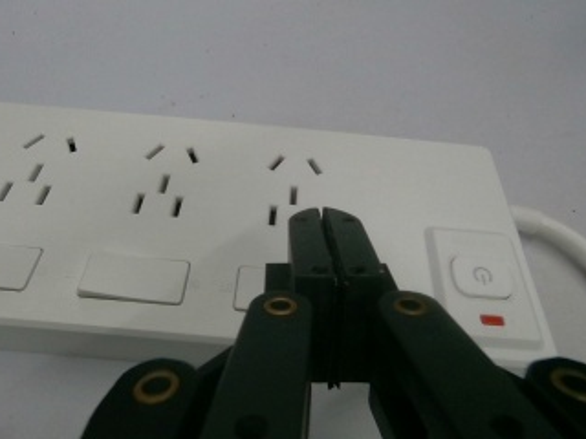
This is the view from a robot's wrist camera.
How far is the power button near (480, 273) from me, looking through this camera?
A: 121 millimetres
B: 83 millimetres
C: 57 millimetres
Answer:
A
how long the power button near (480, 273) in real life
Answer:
19 millimetres
